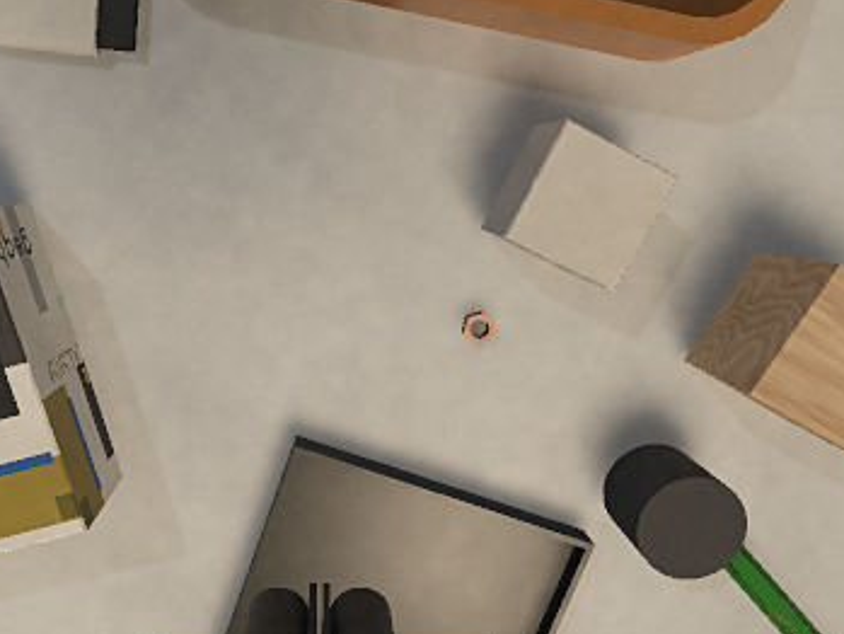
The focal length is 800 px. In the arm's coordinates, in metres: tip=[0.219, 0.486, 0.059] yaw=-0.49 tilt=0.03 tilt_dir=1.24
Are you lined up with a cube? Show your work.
Cube: pixel (823, 349)
Going straight down, the gripper lands at: (322, 385)
Offset right in the image ≈ 0.144 m
Offset up in the image ≈ 0.023 m
Image right, in the arm's axes = (cos(yaw), sin(yaw)) = (cos(-0.49), sin(-0.49)) = (0.882, -0.471)
Image up, in the arm's axes = (-sin(yaw), cos(yaw)) = (0.471, 0.882)
Move = offset right × image right + offset up × image up = 0.144 × (0.882, -0.471) + 0.023 × (0.471, 0.882) = (0.138, -0.048) m
Target = tip + move = (0.219, 0.486) + (0.138, -0.048) = (0.357, 0.438) m
Distance to move = √(0.138² + (-0.048)²) = 0.146 m
Lined up (within 0.02 m)? 0.146 ≥ 0.02, so no
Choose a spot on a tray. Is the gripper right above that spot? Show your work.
Tray: pixel (419, 562)
Going straight down, the gripper lands at: (322, 385)
Offset right in the image ≈ 0.034 m
Offset up in the image ≈ -0.064 m
Image right, in the arm's axes = (cos(yaw), sin(yaw)) = (cos(-0.49), sin(-0.49)) = (0.882, -0.471)
Image up, in the arm's axes = (-sin(yaw), cos(yaw)) = (0.471, 0.882)
Move = offset right × image right + offset up × image up = 0.034 × (0.882, -0.471) + (-0.064) × (0.471, 0.882) = (0.000, -0.072) m
Target = tip + move = (0.219, 0.486) + (0.000, -0.072) = (0.219, 0.414) m
Distance to move = √(0.000² + (-0.072)²) = 0.072 m
Lined up (within 0.02 m)? 0.072 ≥ 0.02, so no
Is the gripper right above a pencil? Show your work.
Pencil: pixel (789, 620)
Going straight down, the gripper lands at: (322, 385)
Offset right in the image ≈ 0.166 m
Offset up in the image ≈ -0.084 m
Image right, in the arm's axes = (cos(yaw), sin(yaw)) = (cos(-0.49), sin(-0.49)) = (0.882, -0.471)
Image up, in the arm's axes = (-sin(yaw), cos(yaw)) = (0.471, 0.882)
Move = offset right × image right + offset up × image up = 0.166 × (0.882, -0.471) + (-0.084) × (0.471, 0.882) = (0.107, -0.152) m
Target = tip + move = (0.219, 0.486) + (0.107, -0.152) = (0.326, 0.334) m
Distance to move = √(0.107² + (-0.152)²) = 0.186 m
Lined up (within 0.02 m)? 0.186 ≥ 0.02, so no
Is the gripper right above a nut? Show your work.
Nut: pixel (482, 337)
Going straight down, the gripper lands at: (322, 385)
Offset right in the image ≈ 0.054 m
Offset up in the image ≈ 0.018 m
Image right, in the arm's axes = (cos(yaw), sin(yaw)) = (cos(-0.49), sin(-0.49)) = (0.882, -0.471)
Image up, in the arm's axes = (-sin(yaw), cos(yaw)) = (0.471, 0.882)
Move = offset right × image right + offset up × image up = 0.054 × (0.882, -0.471) + 0.018 × (0.471, 0.882) = (0.056, -0.010) m
Target = tip + move = (0.219, 0.486) + (0.056, -0.010) = (0.275, 0.476) m
Distance to move = √(0.056² + (-0.010)²) = 0.057 m
Lined up (within 0.02 m)? 0.057 ≥ 0.02, so no
